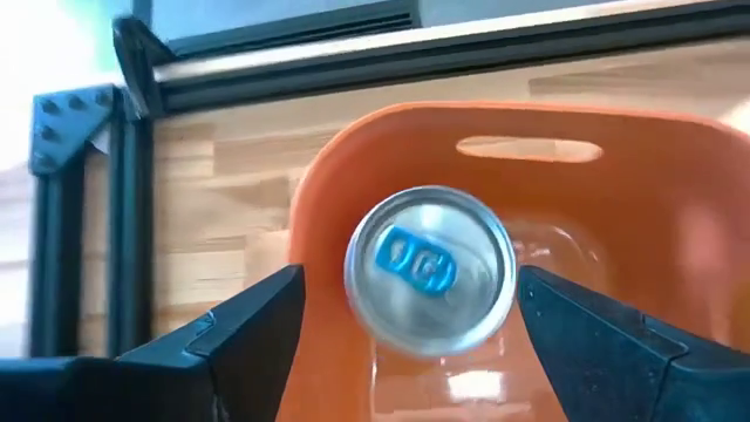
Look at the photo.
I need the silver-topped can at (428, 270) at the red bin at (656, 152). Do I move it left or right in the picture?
right
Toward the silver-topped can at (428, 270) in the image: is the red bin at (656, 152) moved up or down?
down
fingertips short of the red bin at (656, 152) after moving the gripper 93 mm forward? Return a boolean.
false
